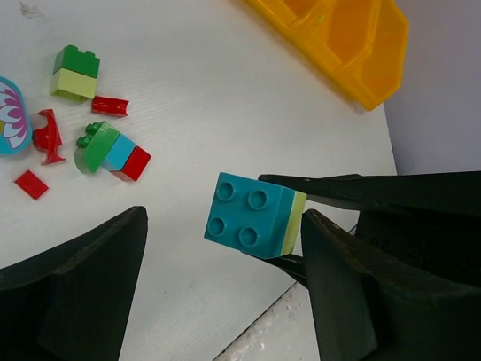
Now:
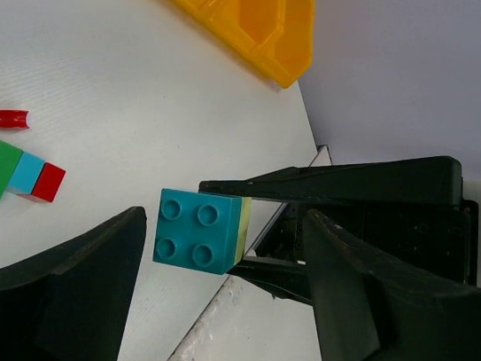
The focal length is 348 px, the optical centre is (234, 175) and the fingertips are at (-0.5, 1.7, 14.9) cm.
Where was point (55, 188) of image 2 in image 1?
[140, 169]
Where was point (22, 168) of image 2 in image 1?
[117, 147]
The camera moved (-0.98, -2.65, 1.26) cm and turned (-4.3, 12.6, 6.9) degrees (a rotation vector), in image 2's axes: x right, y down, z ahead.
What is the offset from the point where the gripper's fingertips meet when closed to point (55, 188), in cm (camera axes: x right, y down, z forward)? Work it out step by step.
In image 1: (140, 169)
Lens distortion: small
Without the rotation = (140, 169) rotated by (4.3, -12.6, -6.9) degrees = (49, 158)
Shift in y = 158 - 188 = -30 px
Pixels from centre = 158 - 175 = -17 px
Depth = (focal length * move down - pixels from centre * move ahead) / shift = (348 * (-2.65) - (-17) * 1.26) / (-30) = (-922.2 - (-21.42)) / (-30) = -900.78 / (-30) = 30.0 cm
Right of the camera ~ -15.6 cm
Down from the camera ~ 1.1 cm
From the fingertips = (right, down, depth) - fingertips = (-15.6, 1.1, 30.0) - (-0.5, 1.7, 14.9) = (-15.1, -0.6, 15.1) cm
If I closed now, would that point be between the fingertips? no
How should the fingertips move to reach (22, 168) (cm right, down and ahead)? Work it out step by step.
In image 1: (117, 147)
Lens distortion: small
Without the rotation = (117, 147) rotated by (4.3, -12.6, -6.9) degrees = (17, 137)
Shift in y = 137 - 168 = -31 px
Pixels from centre = 137 - 175 = -38 px
Depth = (focal length * move down - pixels from centre * move ahead) / shift = (348 * (-2.65) - (-38) * 1.26) / (-31) = (-922.2 - (-47.88)) / (-31) = -874.32 / (-31) = 28.2 cm
Right of the camera ~ -17.4 cm
Down from the camera ~ -0.6 cm
From the fingertips = (right, down, depth) - fingertips = (-17.4, -0.6, 28.2) - (-0.5, 1.7, 14.9) = (-16.9, -2.3, 13.3) cm
If I closed now, would that point be between the fingertips? no
